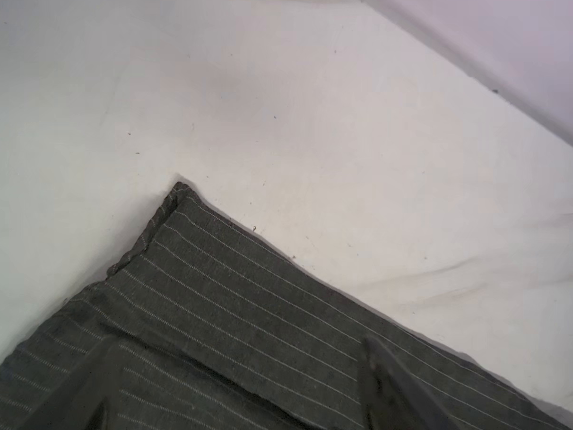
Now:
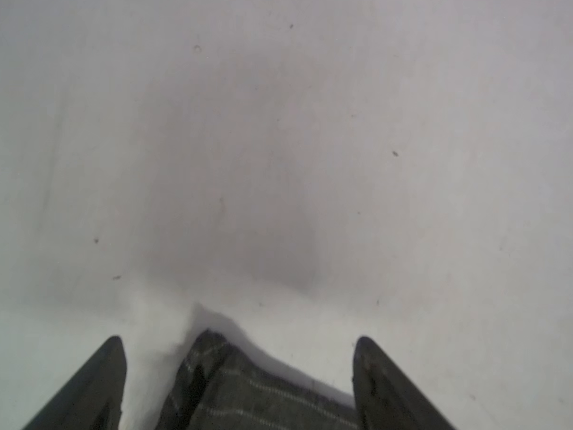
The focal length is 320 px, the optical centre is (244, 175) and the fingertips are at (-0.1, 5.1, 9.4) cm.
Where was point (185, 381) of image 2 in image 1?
[167, 204]
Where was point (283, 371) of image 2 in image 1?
[215, 207]
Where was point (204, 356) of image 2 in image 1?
[178, 191]
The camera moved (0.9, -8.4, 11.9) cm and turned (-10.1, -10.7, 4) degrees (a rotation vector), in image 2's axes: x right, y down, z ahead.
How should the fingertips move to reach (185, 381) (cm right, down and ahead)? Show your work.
In image 1: (167, 204)
Lens distortion: small
Corrected for the turn = (167, 204) rotated by (10.1, 10.7, -4) degrees = (229, 150)
Disparity in y = 150 - 381 = -231 px
Pixels from centre = 150 - 175 = -25 px
Depth = (focal length · move down - pixels from centre · move ahead) / disparity = (320 · (-8.4) - (-25) · 11.9) / (-231) = (-2688 - (-297.5)) / (-231) = -2390.5 / (-231) = 10.3 cm
Right of the camera ≈ -1.9 cm
Down from the camera ≈ 6.2 cm
From the fingertips = (right, down, depth) - fingertips = (-1.9, 6.2, 10.3) - (-0.1, 5.1, 9.4) = (-1.8, 1.1, 0.9) cm
Between the fingers? maybe
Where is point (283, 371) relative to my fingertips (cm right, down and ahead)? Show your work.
In image 1: (215, 207)
Lens distortion: small
Corrected for the turn = (215, 207) rotated by (10.1, 10.7, -4) degrees = (275, 150)
Disparity in y = 150 - 371 = -221 px
Pixels from centre = 150 - 175 = -25 px
Depth = (focal length · move down - pixels from centre · move ahead) / disparity = (320 · (-8.4) - (-25) · 11.9) / (-221) = (-2688 - (-297.5)) / (-221) = -2390.5 / (-221) = 10.8 cm
Right of the camera ≈ 1.3 cm
Down from the camera ≈ 6.2 cm
From the fingertips = (right, down, depth) - fingertips = (1.3, 6.2, 10.8) - (-0.1, 5.1, 9.4) = (1.4, 1.1, 1.4) cm
Between the fingers? maybe
